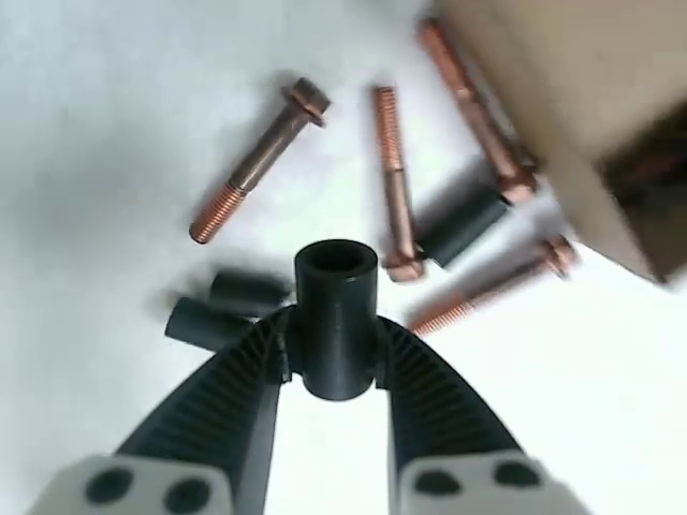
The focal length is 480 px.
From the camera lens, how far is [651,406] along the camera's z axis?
0.757ft

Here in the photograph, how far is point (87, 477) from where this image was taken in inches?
2.92

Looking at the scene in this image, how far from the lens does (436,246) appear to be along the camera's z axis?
0.186 metres

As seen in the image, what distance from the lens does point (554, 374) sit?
22.4cm

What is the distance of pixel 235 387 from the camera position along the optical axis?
0.333 feet

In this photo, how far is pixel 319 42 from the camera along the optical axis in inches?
6.80

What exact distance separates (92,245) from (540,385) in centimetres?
20.5

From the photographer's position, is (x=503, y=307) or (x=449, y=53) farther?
(x=503, y=307)

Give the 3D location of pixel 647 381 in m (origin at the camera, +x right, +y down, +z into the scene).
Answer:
(0.137, 0.058, 0.226)

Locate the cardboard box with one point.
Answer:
(558, 74)

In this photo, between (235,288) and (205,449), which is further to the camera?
(235,288)

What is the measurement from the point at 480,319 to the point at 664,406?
104 mm

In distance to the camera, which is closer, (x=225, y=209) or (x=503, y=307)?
(x=225, y=209)

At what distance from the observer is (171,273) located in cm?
20.1

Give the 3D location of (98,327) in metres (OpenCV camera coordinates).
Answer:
(-0.109, 0.030, 0.208)

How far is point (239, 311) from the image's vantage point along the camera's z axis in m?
0.193

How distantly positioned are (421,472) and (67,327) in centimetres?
18.5

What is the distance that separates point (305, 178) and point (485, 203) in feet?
0.229
